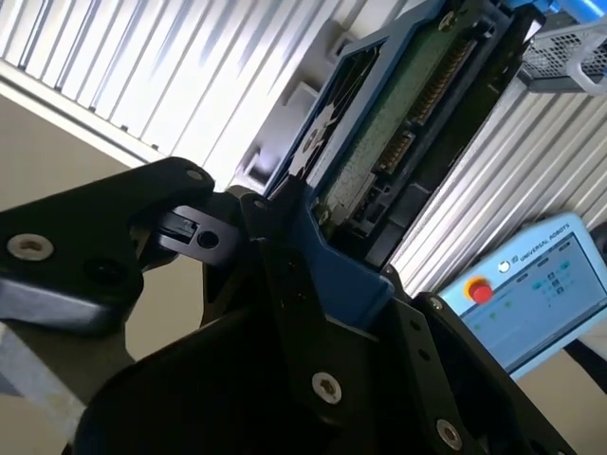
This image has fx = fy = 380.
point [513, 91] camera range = 47 cm
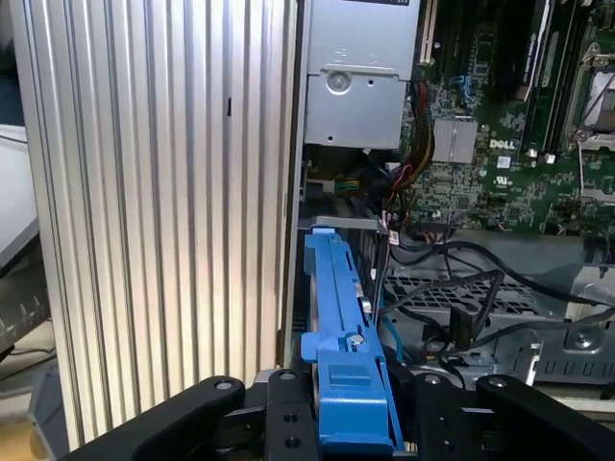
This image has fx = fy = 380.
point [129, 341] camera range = 50 cm
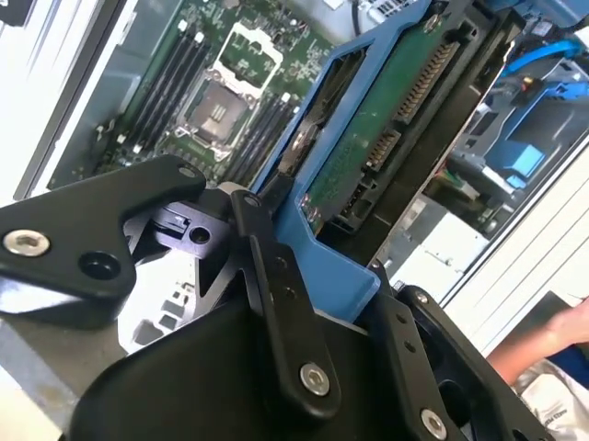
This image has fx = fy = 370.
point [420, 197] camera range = 42 cm
